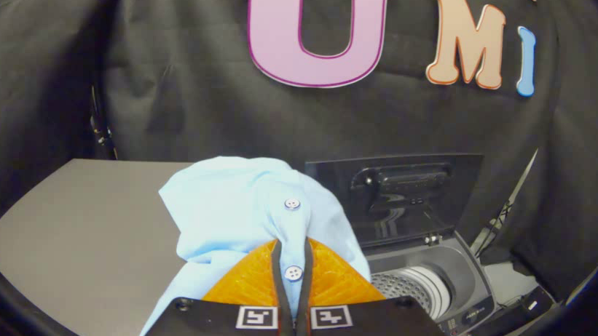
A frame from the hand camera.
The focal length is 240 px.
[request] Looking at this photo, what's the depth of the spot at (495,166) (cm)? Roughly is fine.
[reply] 63 cm
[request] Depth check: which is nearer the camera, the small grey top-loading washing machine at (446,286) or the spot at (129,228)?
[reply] The spot at (129,228)
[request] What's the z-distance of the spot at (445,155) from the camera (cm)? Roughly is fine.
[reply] 35 cm
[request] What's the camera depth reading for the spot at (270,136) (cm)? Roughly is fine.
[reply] 53 cm
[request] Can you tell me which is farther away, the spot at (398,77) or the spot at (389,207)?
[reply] The spot at (398,77)
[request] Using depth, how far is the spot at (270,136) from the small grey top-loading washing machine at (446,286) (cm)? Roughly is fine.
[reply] 56 cm
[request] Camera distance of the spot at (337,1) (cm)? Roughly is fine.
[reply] 36 cm
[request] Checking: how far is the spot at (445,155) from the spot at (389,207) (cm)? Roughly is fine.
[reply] 14 cm
